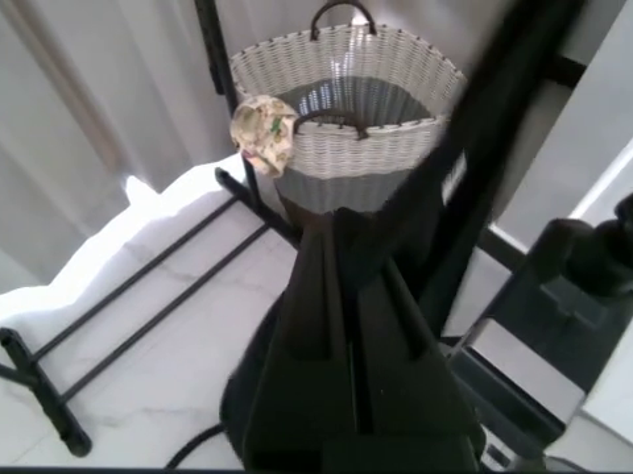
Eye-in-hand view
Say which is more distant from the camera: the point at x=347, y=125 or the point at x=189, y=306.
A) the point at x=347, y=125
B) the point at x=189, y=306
B
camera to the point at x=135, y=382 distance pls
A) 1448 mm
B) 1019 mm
B
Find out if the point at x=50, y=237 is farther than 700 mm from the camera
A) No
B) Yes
B
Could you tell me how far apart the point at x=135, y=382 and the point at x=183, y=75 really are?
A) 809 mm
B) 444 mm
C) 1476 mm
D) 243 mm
A
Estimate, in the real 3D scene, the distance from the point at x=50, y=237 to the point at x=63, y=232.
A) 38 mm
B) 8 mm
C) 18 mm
A
